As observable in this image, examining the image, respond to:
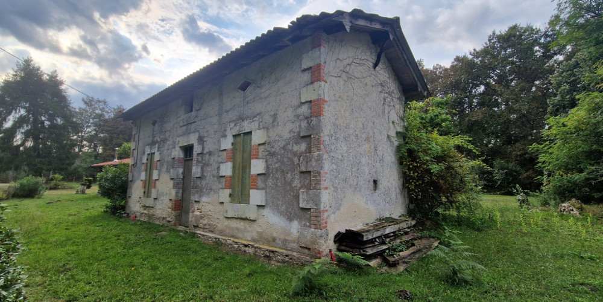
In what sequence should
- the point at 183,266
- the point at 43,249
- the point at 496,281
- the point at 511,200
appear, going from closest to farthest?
the point at 496,281, the point at 183,266, the point at 43,249, the point at 511,200

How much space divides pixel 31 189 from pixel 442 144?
24.3 meters

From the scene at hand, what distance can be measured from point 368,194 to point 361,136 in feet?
4.41

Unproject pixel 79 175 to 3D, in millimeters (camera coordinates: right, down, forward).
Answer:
(-28703, 3155, 33094)

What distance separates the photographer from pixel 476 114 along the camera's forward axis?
22906 mm

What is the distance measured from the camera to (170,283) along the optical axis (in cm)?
417

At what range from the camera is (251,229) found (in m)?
5.86

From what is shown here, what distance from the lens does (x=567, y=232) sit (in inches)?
270

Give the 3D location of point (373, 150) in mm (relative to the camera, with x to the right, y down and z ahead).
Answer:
(1795, -8, 6383)

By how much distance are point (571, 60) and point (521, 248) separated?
18352 millimetres

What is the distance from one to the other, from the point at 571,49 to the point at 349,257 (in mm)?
26322

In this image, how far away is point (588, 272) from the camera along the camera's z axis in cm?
438

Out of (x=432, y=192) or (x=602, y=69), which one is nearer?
(x=432, y=192)

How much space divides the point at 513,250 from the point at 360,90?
4886 millimetres

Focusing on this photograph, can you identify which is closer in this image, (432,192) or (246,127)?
(246,127)

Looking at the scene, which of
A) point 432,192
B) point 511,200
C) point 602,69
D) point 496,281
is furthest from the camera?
point 511,200

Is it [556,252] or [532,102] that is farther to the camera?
[532,102]

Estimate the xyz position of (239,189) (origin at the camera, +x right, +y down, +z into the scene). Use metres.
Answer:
(-1.51, 0.94, 6.27)

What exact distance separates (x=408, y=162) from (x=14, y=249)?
26.4 ft

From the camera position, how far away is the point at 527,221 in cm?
813

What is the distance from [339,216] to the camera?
507 centimetres

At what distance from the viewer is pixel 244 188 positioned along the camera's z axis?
20.2 feet

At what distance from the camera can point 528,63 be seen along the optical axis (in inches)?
854
